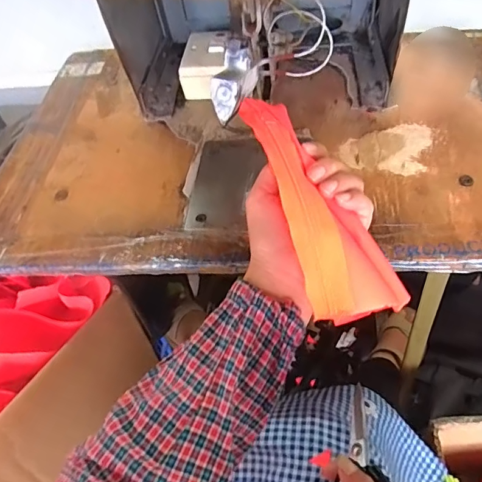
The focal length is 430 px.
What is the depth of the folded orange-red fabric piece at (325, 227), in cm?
31.4
